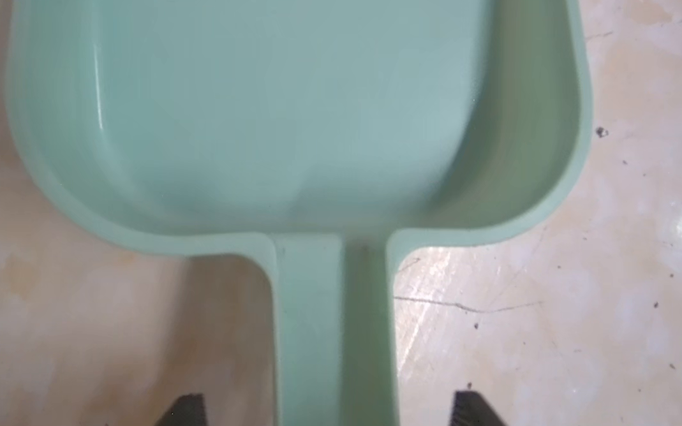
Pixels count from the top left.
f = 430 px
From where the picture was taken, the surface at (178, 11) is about 0.116 m away.
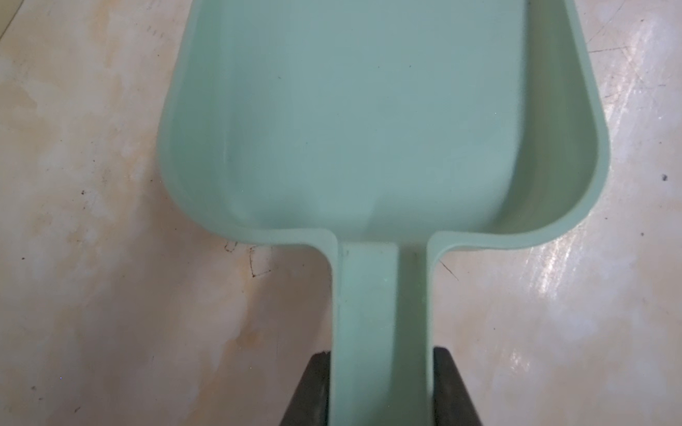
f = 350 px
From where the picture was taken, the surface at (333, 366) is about 0.086 m away.
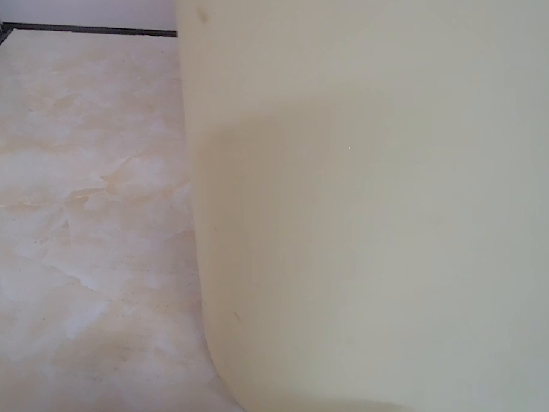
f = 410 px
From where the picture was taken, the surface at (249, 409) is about 0.170 m away.
